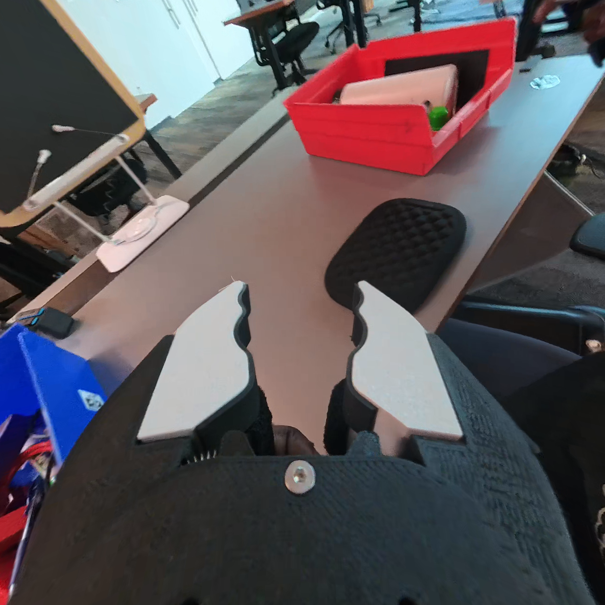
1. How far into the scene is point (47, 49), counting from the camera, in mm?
407 mm
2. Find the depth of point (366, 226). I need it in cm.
34.4 cm
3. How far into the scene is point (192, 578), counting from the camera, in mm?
38 mm
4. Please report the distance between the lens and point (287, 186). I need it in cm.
50.3 cm
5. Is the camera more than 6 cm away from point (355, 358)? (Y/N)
Y
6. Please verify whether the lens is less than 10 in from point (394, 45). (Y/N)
N
